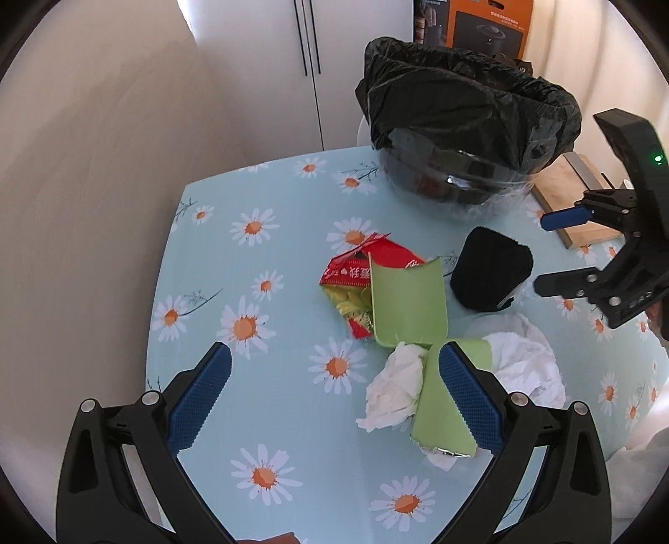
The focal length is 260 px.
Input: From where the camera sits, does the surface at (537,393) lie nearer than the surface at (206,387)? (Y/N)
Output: N.
